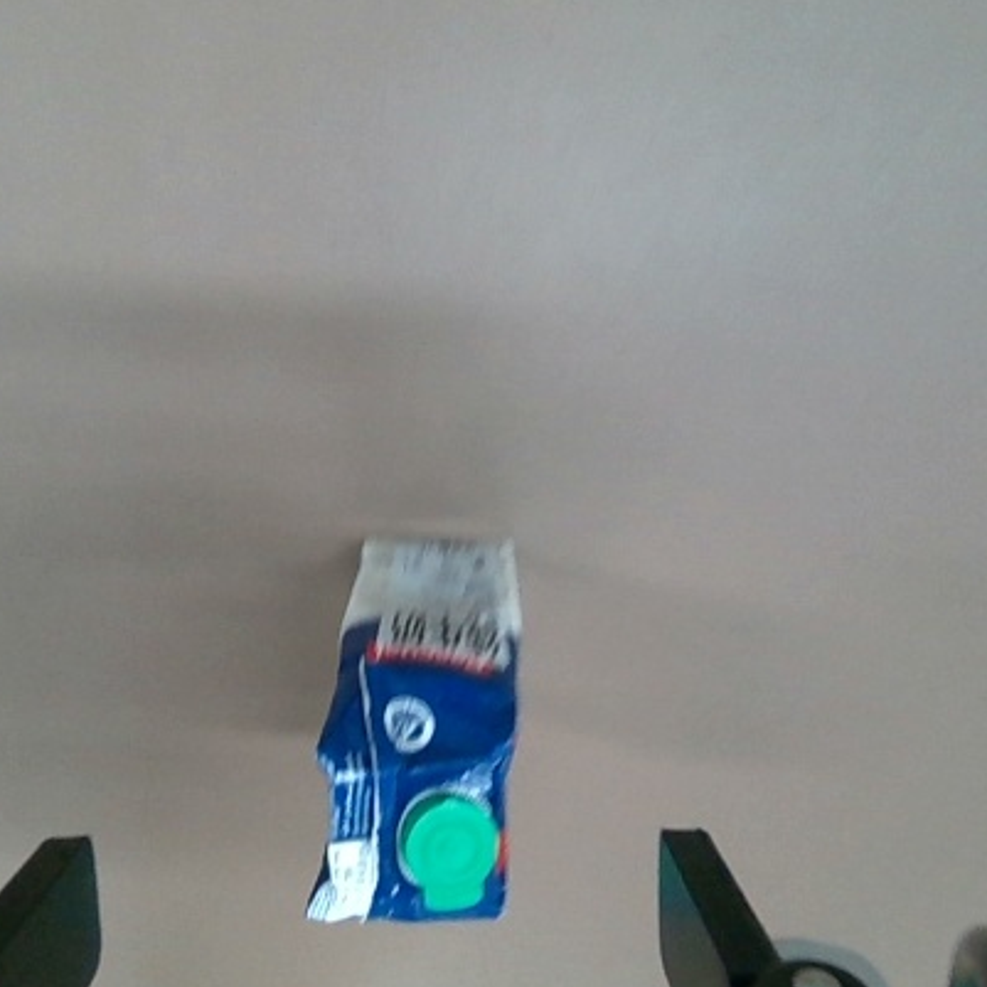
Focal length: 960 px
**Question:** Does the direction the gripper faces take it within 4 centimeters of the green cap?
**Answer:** No

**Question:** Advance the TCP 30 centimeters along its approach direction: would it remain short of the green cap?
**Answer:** No

